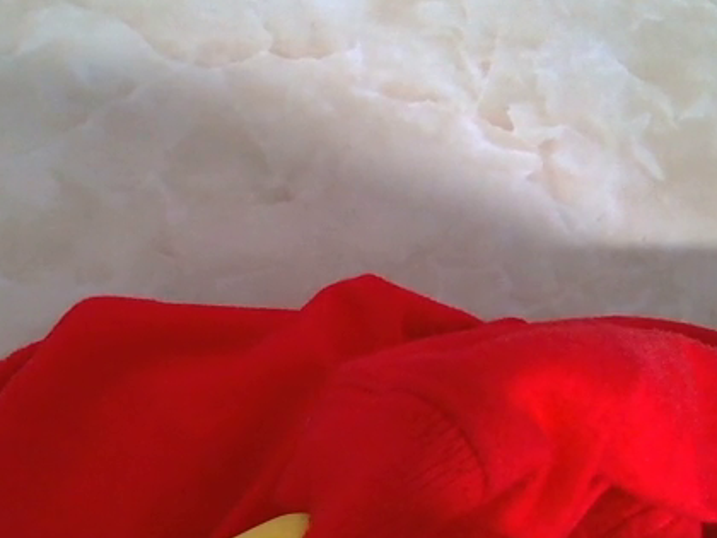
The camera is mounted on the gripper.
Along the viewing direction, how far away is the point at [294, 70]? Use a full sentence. The point at [294, 70] lies at roughly 20.3 cm from the camera.
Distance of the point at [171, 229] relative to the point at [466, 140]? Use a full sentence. The distance from the point at [466, 140] to the point at [171, 229] is 10.3 cm.
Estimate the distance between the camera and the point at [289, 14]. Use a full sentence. The picture puts the point at [289, 14] at a depth of 20.6 cm.
